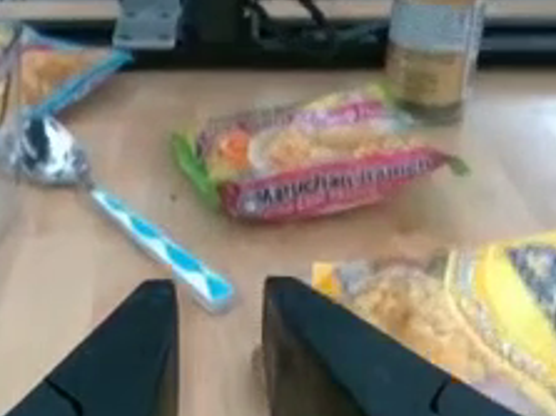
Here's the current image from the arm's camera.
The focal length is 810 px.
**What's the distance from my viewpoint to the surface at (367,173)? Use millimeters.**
442 mm

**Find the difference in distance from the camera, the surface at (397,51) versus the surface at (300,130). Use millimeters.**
90 mm

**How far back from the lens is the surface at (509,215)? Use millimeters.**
471 mm

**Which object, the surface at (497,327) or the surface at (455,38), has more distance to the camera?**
the surface at (455,38)

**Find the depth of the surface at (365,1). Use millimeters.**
747 mm

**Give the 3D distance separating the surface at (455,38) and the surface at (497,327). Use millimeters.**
265 mm

